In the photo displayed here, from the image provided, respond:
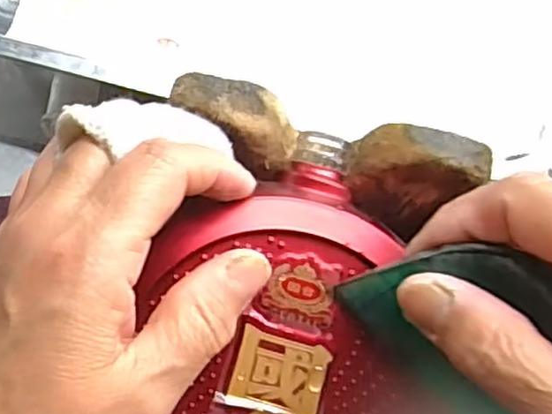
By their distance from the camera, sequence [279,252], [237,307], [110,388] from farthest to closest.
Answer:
[279,252], [237,307], [110,388]

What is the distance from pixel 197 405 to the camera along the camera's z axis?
0.748ft

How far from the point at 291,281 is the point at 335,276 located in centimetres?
1.4

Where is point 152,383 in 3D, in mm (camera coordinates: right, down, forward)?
(-35, 48, 184)

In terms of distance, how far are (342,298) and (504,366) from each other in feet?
0.178

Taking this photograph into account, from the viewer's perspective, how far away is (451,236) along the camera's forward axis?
0.222 meters

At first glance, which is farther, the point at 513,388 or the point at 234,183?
the point at 234,183

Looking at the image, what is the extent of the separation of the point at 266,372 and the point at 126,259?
0.239ft

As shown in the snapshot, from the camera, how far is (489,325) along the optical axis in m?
0.204

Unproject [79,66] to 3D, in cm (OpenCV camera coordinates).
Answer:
(-10.0, -7.1, 32.0)

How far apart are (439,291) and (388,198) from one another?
0.069m

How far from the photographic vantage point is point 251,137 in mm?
260

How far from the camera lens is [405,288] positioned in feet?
0.718

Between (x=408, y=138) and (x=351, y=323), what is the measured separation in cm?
7.4

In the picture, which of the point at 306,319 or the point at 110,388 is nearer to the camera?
the point at 110,388

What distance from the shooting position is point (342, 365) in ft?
0.780

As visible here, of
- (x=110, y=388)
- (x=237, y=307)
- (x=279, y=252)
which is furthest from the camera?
(x=279, y=252)

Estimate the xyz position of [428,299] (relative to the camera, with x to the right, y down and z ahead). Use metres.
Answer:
(0.043, 0.027, 0.214)

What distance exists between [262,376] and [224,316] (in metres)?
0.040

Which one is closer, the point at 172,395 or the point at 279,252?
the point at 172,395

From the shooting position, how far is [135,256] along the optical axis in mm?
187

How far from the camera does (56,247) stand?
7.08 inches

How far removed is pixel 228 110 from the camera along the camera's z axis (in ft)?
0.826
